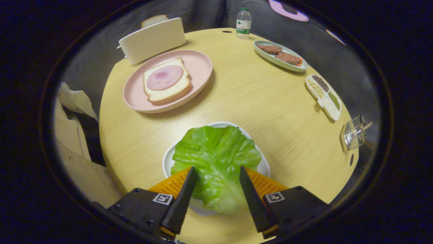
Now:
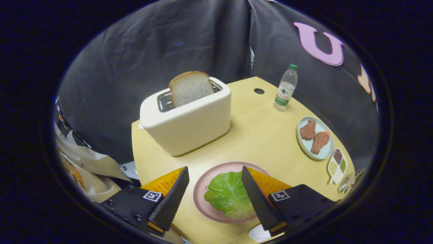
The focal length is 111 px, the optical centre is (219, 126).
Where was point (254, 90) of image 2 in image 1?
[222, 31]
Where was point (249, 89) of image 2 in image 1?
[219, 31]
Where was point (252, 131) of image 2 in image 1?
[205, 45]
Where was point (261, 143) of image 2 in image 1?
[210, 50]
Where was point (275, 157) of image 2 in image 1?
[221, 57]
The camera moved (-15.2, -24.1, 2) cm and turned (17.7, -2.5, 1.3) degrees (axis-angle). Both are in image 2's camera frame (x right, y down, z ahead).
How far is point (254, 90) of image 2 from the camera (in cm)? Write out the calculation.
Match in image 1: (222, 31)
Lens distortion: too large to triangulate
Depth ≈ 52.9 cm
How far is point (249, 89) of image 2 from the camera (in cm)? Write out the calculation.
Match in image 1: (219, 31)
Lens distortion: too large to triangulate
Depth ≈ 53.6 cm
